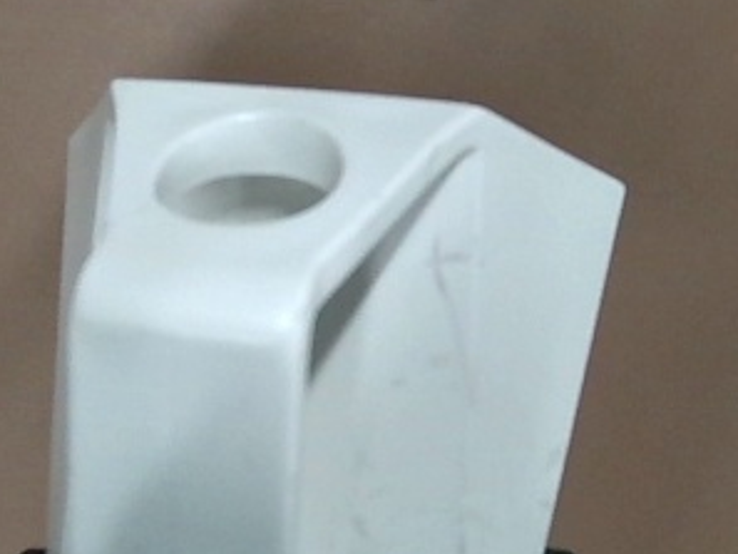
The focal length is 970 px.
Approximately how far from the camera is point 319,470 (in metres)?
0.113

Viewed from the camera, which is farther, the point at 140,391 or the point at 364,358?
the point at 364,358

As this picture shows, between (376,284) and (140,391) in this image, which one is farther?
(376,284)

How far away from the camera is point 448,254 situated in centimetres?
11.6

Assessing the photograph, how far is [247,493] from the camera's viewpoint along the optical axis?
92 millimetres

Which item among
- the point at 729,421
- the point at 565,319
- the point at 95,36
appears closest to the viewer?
the point at 565,319

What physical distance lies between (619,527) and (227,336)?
0.543 m

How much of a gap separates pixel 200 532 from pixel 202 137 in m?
0.046

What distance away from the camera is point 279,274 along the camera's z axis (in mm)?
91

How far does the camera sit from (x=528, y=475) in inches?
5.20

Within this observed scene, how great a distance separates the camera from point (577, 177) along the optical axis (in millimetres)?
129

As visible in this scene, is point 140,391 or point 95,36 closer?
point 140,391

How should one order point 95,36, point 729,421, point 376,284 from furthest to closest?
point 729,421 > point 95,36 > point 376,284

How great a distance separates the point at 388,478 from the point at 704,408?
0.536 meters

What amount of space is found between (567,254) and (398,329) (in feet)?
0.098

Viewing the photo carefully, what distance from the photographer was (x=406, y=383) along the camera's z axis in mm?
116

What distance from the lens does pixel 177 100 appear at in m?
0.118

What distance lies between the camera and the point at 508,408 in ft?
0.416

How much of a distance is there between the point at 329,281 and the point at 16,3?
0.513 meters

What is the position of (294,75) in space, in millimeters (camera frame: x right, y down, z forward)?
(-45, -121, 574)

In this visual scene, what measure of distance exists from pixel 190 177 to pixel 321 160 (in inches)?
0.61

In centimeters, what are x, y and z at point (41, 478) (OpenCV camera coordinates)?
(-17.5, 10.7, 51.2)

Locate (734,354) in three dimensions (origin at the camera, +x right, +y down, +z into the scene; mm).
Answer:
(233, 49, 619)
